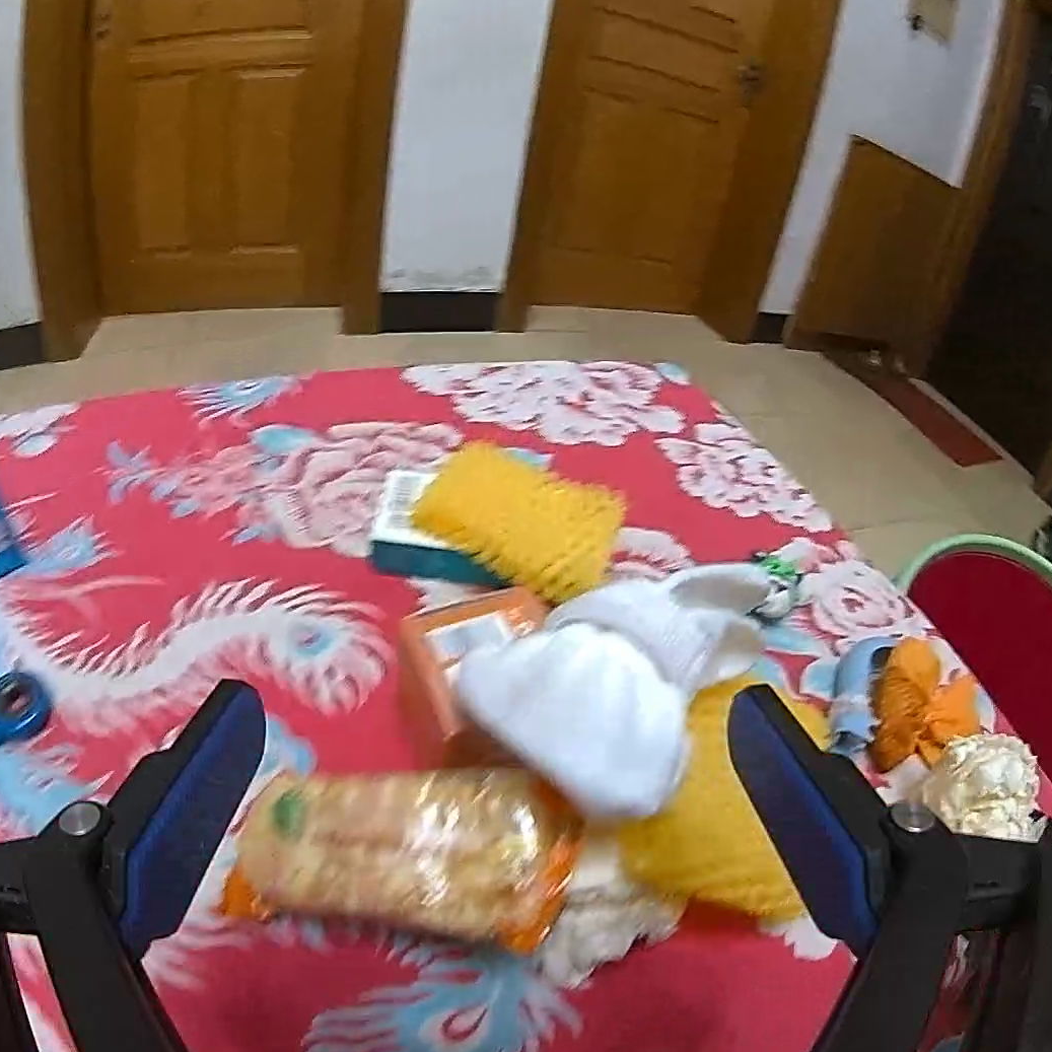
Give me the longest visible dimension of the yellow foam sleeve seen at (538, 529). (Unit: centimetres) ~8.0 cm
